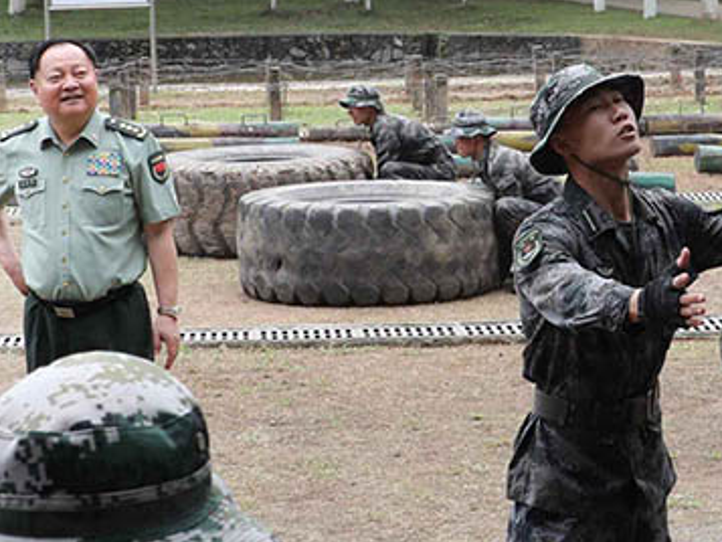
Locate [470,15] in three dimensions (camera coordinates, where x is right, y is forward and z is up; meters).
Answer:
(2.01, 39.50, 4.73)

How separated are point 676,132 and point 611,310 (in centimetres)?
1537

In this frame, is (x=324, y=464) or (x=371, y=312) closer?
(x=324, y=464)

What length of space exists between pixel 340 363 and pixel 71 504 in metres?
8.85

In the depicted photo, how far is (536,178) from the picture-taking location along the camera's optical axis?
12541 millimetres

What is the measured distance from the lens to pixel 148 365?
7.16 feet

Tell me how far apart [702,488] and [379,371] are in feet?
9.27

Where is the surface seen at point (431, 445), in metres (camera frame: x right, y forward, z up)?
(0.30, 8.98, -0.74)

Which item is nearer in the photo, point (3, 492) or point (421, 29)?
point (3, 492)

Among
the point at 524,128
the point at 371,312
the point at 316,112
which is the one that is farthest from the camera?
the point at 316,112

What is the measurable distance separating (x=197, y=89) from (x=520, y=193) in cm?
1712

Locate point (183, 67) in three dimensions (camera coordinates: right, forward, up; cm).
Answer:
(-287, 3411, 329)

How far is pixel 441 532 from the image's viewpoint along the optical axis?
7539 mm

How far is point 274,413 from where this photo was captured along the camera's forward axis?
31.8ft

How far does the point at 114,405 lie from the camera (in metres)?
2.05

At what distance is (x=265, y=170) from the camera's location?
1430 cm

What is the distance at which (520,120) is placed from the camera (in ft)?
74.7

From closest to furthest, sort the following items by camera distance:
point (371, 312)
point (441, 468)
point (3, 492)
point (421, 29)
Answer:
point (3, 492), point (441, 468), point (371, 312), point (421, 29)

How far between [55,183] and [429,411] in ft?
10.7

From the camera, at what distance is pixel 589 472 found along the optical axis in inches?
177

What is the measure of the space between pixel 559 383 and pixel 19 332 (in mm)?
7443

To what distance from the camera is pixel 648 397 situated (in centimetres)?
456
